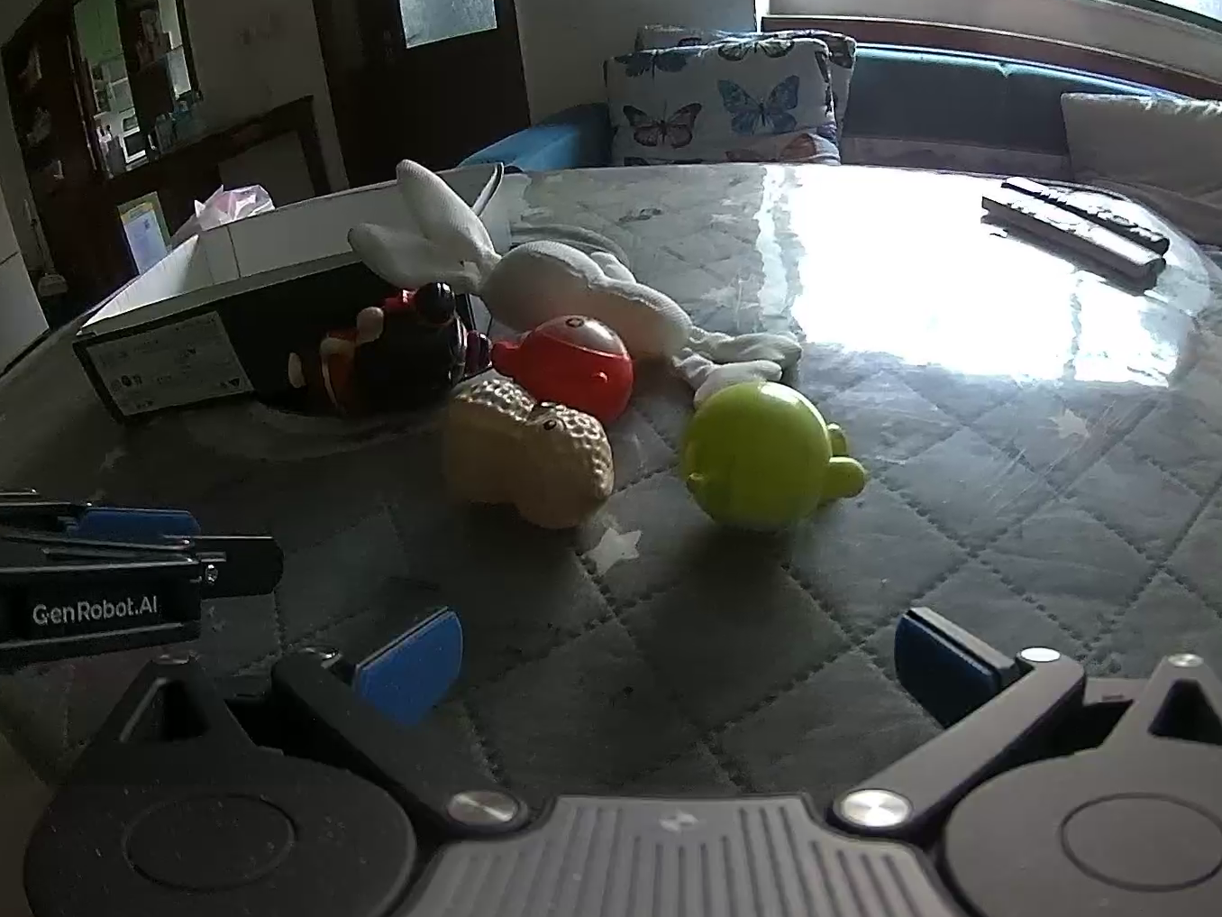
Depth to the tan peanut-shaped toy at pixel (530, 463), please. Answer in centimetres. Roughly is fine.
22 centimetres
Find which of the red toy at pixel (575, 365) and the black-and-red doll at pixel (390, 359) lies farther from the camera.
the black-and-red doll
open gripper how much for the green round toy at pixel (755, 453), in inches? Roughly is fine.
2 inches
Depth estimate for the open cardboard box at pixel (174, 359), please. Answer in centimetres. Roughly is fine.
31 centimetres
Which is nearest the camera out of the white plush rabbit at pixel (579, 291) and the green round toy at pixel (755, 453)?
the green round toy
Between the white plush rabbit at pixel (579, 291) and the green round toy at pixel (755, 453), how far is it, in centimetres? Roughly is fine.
15 centimetres
